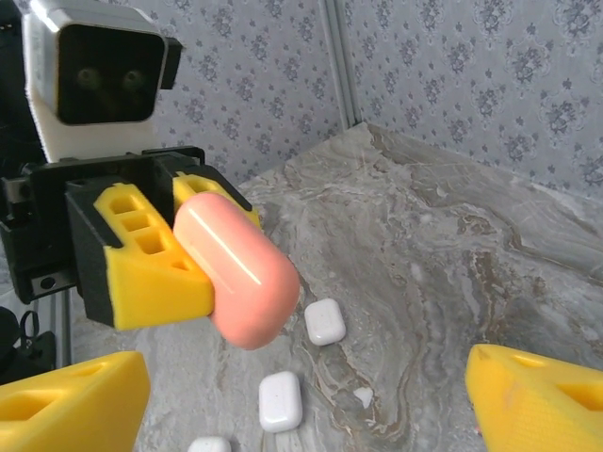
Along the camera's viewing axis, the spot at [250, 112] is 79 cm out.
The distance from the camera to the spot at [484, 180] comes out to 59 cm.
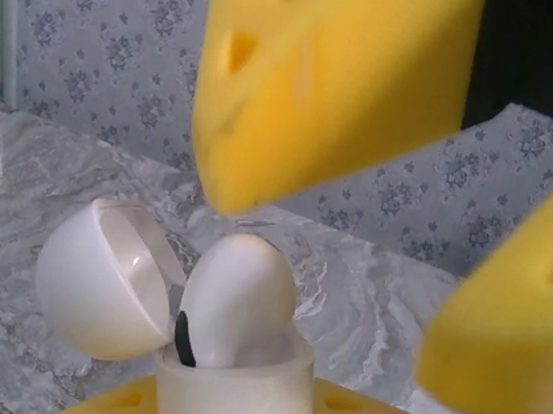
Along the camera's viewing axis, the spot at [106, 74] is 69 cm out.
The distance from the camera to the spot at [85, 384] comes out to 36 cm.
